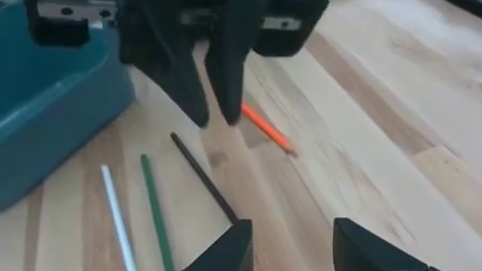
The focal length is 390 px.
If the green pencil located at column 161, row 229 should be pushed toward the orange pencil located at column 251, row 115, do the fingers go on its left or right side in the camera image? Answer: left
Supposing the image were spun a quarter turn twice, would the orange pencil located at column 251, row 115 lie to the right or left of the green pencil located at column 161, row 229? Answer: left
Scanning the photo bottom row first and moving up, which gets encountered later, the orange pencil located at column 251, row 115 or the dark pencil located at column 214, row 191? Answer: the orange pencil
